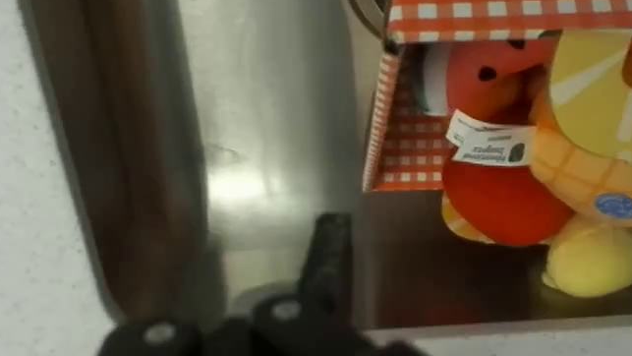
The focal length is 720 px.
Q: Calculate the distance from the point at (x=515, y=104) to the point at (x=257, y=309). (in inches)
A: 9.9
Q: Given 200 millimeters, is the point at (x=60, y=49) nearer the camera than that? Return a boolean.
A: False
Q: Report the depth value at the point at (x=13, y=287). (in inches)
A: 15.1
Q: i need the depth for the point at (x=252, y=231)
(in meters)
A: 0.409
